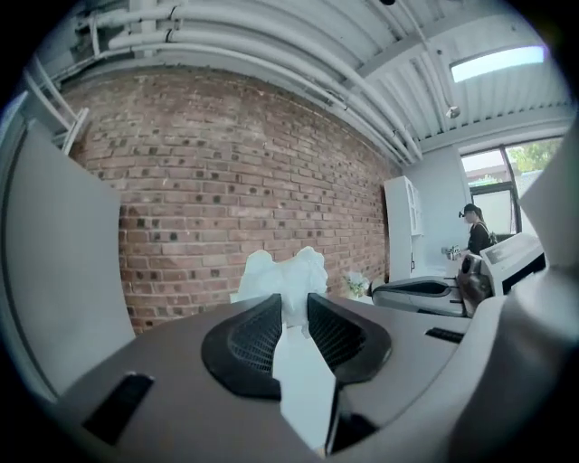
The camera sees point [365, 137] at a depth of 4.6 ft.
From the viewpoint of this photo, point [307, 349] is 1.8 ft away.
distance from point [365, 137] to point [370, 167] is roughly 1.5 ft
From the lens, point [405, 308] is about 0.4 ft away.
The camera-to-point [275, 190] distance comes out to 2.5 ft.
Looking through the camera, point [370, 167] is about 4.5 ft away.
